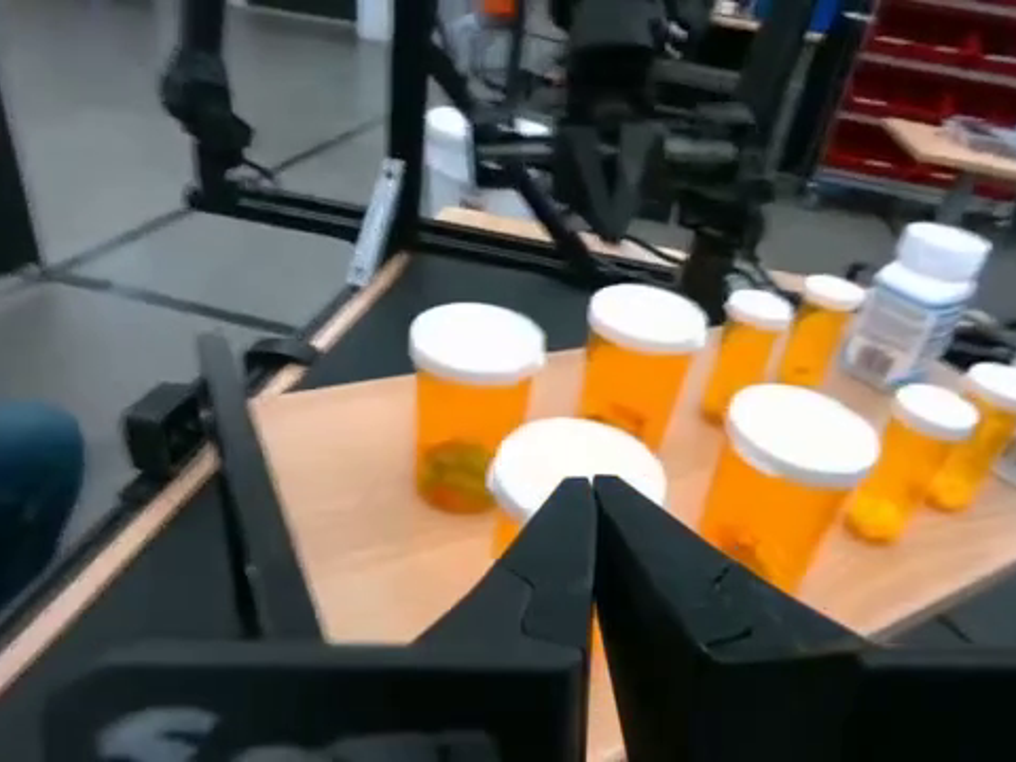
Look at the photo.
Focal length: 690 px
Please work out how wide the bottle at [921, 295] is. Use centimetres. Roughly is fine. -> 5
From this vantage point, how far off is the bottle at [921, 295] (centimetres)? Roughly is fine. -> 34
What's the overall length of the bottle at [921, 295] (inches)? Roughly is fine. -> 4
